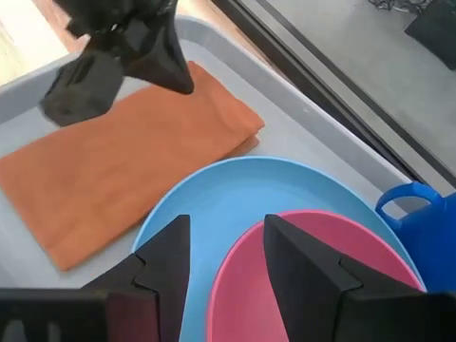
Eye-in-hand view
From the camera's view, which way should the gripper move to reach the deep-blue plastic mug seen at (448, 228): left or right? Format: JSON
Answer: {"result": "right"}
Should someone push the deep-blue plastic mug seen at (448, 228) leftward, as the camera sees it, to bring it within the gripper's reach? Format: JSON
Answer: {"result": "yes"}
